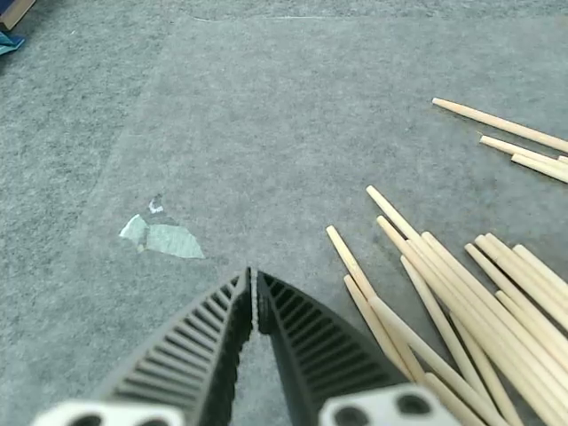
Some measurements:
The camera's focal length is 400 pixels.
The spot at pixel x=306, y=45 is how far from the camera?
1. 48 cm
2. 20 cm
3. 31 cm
3
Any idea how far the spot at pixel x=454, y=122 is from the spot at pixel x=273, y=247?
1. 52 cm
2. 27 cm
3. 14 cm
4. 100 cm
3
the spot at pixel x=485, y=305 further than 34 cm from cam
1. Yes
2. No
2
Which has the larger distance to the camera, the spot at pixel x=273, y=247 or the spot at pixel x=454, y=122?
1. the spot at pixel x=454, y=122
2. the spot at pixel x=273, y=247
1
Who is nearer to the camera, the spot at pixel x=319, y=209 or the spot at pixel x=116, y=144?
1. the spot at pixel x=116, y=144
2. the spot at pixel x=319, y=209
2
